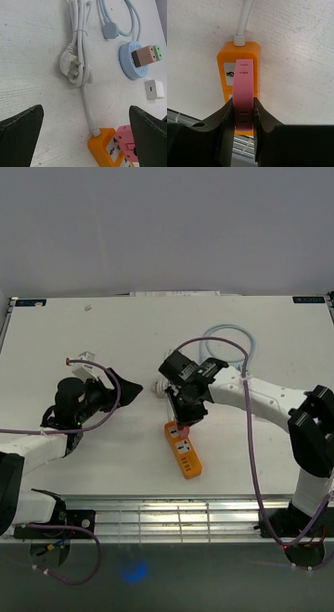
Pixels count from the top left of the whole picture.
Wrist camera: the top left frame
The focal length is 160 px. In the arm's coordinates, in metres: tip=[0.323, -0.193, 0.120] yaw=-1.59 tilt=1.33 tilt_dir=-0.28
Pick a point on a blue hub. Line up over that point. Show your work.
Blue hub: pixel (125, 71)
Where the gripper would land: (34, 120)
Offset right in the picture ~ 0.216 m
Offset up in the picture ~ 0.143 m
Picture right, in the arm's axes = (cos(yaw), sin(yaw)) = (cos(-1.59), sin(-1.59)) = (-0.019, -1.000)
Picture up, in the arm's axes = (-sin(yaw), cos(yaw)) = (1.000, -0.019)
Move = offset right * picture right + offset up * picture up = 0.216 * (-0.019, -1.000) + 0.143 * (1.000, -0.019) = (0.139, -0.219) m
Target = tip + move = (0.323, -0.193) + (0.139, -0.219) = (0.462, -0.412) m
Distance to move = sqrt(0.139**2 + (-0.219)**2) = 0.259 m
Lined up before the move (within 0.02 m)? 0.259 >= 0.02, so no
